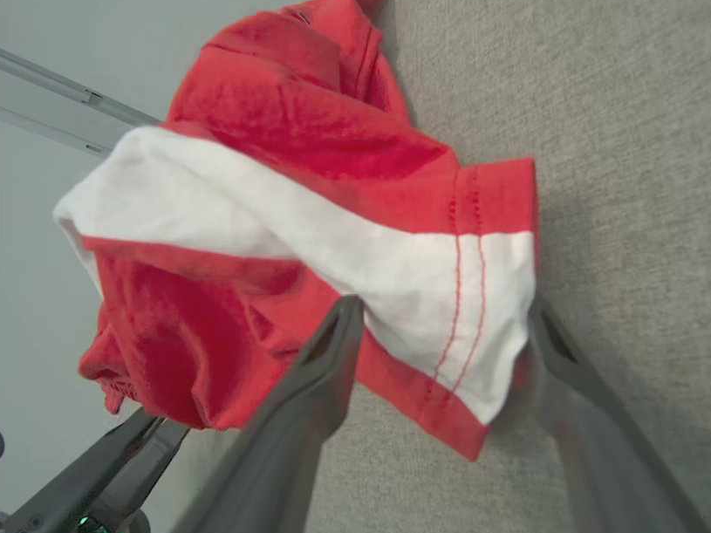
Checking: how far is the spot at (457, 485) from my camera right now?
4.7 in.
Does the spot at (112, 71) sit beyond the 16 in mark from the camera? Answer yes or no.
Yes.
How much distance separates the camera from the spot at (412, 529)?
5.2 in.
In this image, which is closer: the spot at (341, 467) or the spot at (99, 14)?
The spot at (341, 467).
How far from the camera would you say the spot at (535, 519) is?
3.9 in.
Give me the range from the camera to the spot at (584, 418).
2.7 in.
